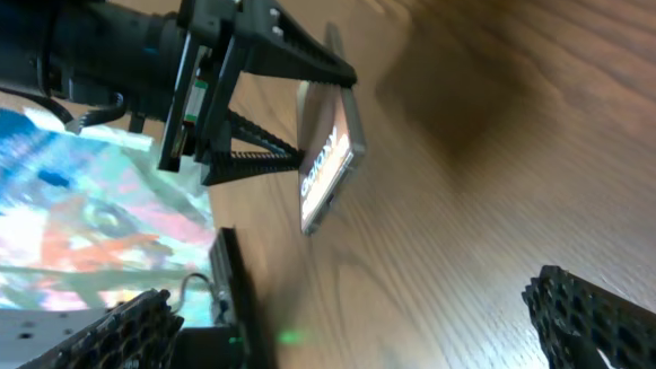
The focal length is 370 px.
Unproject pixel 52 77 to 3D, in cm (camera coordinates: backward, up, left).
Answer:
(-17.1, 5.0, 12.8)

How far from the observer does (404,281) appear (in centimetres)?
28.2

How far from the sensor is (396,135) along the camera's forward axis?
32.1cm

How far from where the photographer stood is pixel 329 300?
357mm

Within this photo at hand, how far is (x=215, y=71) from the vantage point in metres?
0.18

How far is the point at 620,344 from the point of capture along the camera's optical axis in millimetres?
64

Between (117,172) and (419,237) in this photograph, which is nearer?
(419,237)

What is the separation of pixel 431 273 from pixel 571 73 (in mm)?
156

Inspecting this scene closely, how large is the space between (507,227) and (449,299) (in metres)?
0.06

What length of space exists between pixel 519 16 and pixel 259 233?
40.0 centimetres

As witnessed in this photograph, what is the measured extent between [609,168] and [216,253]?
53.1 centimetres

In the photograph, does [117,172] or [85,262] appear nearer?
[117,172]

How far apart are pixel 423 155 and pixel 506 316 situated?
0.13 meters

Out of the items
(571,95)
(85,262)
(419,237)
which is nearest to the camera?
(571,95)

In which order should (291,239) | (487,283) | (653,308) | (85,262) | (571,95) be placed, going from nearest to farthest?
1. (653,308)
2. (571,95)
3. (487,283)
4. (291,239)
5. (85,262)

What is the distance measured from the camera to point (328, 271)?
1.207 feet

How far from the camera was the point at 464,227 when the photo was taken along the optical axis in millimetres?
248

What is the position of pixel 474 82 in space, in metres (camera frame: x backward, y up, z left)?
(-0.264, 0.074, -0.108)

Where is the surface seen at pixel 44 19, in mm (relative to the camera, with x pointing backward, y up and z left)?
(-161, 72, 124)

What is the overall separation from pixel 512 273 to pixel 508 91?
118 mm

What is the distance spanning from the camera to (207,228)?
107.6 cm

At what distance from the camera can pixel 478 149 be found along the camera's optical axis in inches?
9.85

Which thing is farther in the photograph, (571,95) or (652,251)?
(571,95)
